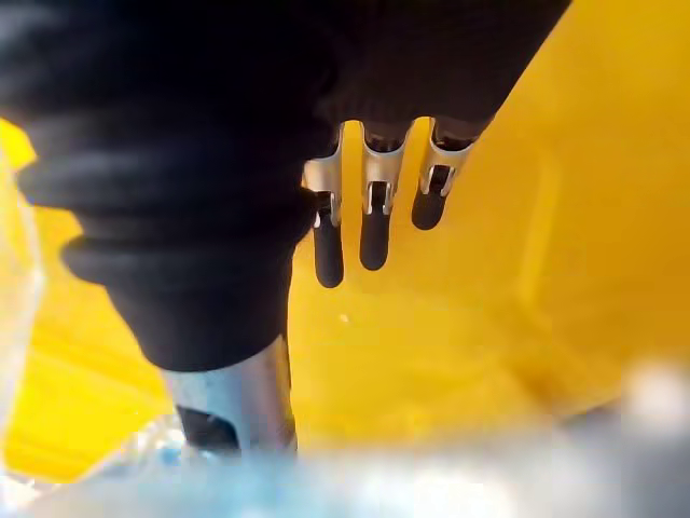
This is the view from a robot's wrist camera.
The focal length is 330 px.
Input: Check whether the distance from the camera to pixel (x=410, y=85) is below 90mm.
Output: Yes.
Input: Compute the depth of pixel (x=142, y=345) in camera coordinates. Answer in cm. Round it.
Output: 6
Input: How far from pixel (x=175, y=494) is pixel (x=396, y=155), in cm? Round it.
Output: 12
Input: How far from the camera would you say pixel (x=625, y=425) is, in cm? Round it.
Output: 16
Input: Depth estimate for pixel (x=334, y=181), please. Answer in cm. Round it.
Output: 11
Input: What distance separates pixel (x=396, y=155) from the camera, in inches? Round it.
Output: 4
